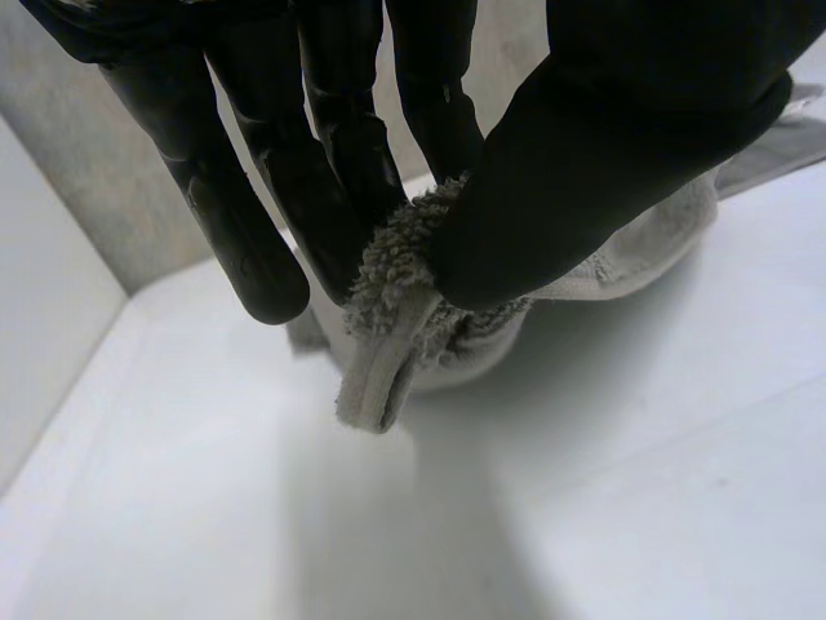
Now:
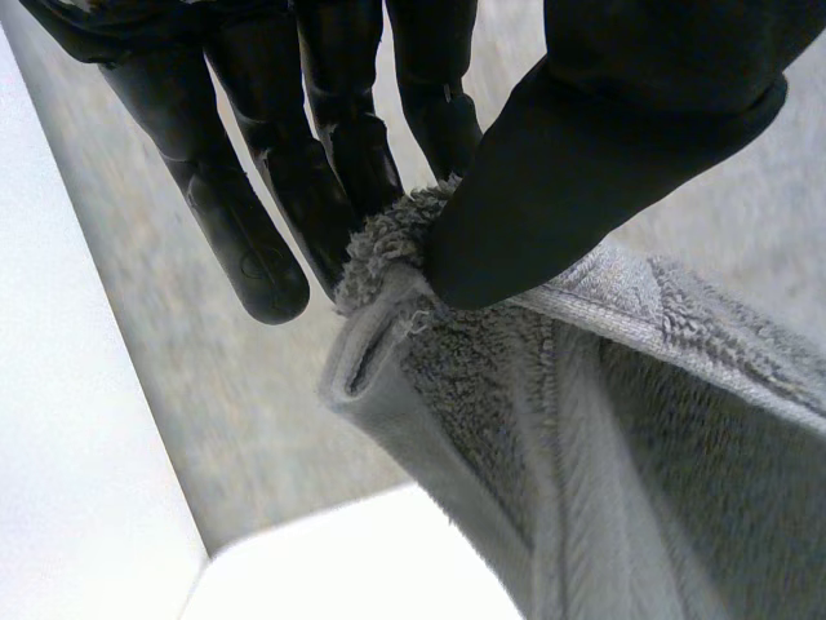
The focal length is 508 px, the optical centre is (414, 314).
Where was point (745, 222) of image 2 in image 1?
out of view
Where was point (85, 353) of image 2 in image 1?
out of view
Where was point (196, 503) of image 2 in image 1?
[100, 240]
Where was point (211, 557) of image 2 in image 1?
[130, 297]
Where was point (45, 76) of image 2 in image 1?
out of view
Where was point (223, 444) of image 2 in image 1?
[116, 168]
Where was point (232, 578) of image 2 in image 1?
[154, 306]
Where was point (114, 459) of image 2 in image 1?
out of view
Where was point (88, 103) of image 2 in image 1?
out of view
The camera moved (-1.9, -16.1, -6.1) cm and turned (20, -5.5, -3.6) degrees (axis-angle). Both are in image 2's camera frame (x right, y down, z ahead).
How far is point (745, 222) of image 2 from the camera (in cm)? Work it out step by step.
Match in image 1: out of view, so can't triangulate
Depth by eye ~ 76.9 cm
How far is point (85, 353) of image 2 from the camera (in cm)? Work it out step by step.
Match in image 1: out of view, so can't triangulate
Depth by eye ~ 59.5 cm
